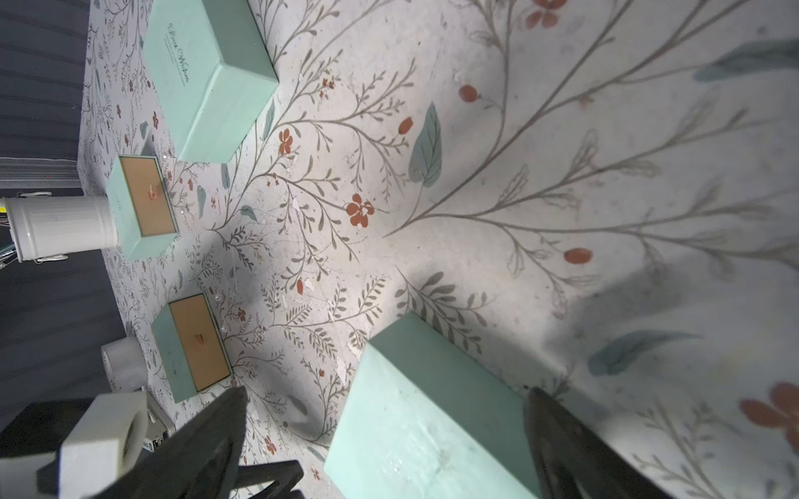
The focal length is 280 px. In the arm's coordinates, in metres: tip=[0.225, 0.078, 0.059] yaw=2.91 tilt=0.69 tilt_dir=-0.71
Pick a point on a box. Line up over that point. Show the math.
Box: pixel (206, 58)
Going straight down, the gripper lands at: (415, 378)
Offset right in the picture ≈ -0.140 m
Offset up in the picture ≈ 0.137 m
Picture right, in the arm's axes = (cos(yaw), sin(yaw)) = (cos(2.91), sin(2.91)) = (-0.973, 0.230)
Picture up, in the arm's axes = (-sin(yaw), cos(yaw)) = (-0.230, -0.973)
Move = offset right × picture right + offset up × picture up = -0.140 × (-0.973, 0.230) + 0.137 × (-0.230, -0.973) = (0.105, -0.166) m
Goal = tip + move = (0.225, 0.078) + (0.105, -0.166) = (0.330, -0.088) m
Distance to move = √(0.105² + (-0.166)²) = 0.196 m
Already lined up (within 0.02 m)? 0.196 ≥ 0.02, so no
